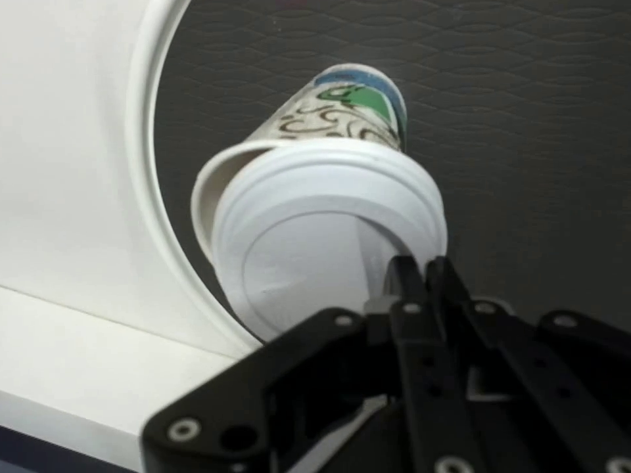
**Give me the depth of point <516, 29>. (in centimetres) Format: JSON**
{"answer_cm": 22.2}

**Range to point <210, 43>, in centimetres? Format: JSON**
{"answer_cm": 27.0}

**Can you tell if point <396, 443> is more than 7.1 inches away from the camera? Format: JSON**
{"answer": false}

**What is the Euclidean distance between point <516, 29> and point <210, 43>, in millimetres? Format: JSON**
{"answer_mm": 159}

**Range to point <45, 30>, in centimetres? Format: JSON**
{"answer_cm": 31.3}

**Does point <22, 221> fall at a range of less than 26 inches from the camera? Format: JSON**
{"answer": true}

